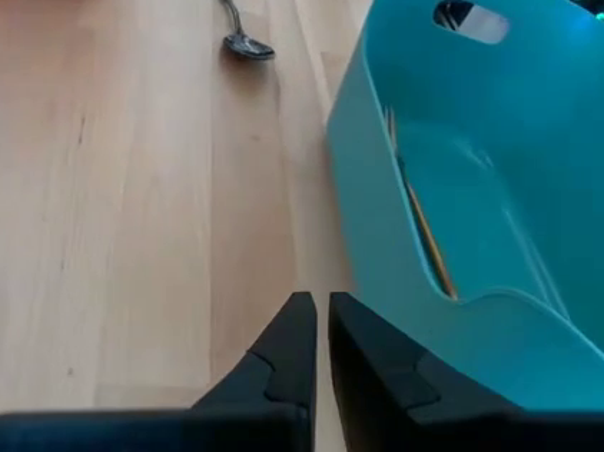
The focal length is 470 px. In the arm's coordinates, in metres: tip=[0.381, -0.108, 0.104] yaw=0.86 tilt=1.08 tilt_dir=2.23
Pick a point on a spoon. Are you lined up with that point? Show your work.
Spoon: at (248, 47)
Where the gripper would land if lowered vertically: (201, 444)
Gap right in the image ≈ 0.003 m
Gap up in the image ≈ 0.277 m
Image right, in the arm's axes = (cos(yaw), sin(yaw)) = (cos(0.86), sin(0.86)) = (0.652, 0.758)
Image up, in the arm's axes = (-sin(yaw), cos(yaw)) = (-0.758, 0.652)
Move = gap right * image right + gap up * image up = 0.003 * (0.652, 0.758) + 0.277 * (-0.758, 0.652) = (-0.208, 0.183) m
Goal = tip + move = (0.381, -0.108) + (-0.208, 0.183) = (0.173, 0.075) m
Length of the move = sqrt((-0.208)^2 + 0.183^2) = 0.277 m
Lined up (within 0.02 m)? 0.277 >= 0.02, so no
